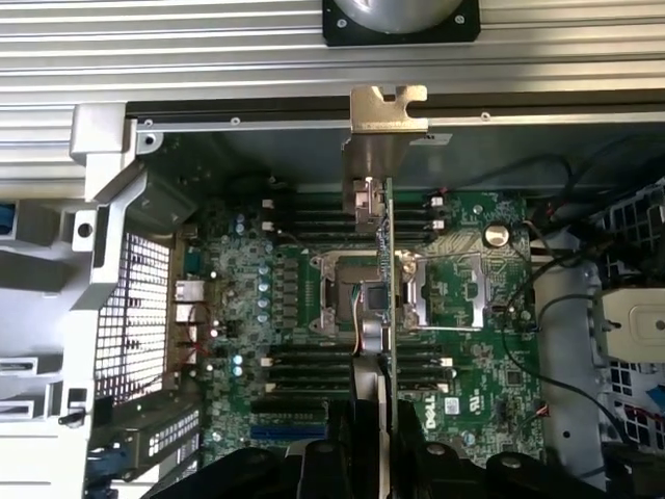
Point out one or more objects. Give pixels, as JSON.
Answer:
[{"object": "gpu", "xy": [386, 250]}]

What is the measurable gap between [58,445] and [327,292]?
0.21 metres

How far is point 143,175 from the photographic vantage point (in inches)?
9.45

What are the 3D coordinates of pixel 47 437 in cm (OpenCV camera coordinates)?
(-25.9, 16.6, 36.8)

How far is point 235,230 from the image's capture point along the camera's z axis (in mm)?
373

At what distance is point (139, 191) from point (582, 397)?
38.2 centimetres

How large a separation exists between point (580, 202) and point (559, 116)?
6.49 inches

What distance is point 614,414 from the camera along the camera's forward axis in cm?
33.6

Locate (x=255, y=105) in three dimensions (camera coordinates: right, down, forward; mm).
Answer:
(-43, -83, 228)

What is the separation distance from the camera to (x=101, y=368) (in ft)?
0.71

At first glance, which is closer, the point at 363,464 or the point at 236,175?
the point at 363,464

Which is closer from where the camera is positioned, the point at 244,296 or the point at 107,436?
the point at 107,436

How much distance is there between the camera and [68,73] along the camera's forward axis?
430 mm

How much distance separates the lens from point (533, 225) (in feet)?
1.09

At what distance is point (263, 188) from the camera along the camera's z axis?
35.8cm

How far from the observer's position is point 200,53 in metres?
0.43

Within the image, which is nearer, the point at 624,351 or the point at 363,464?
the point at 363,464

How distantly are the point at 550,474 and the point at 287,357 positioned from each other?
0.898ft
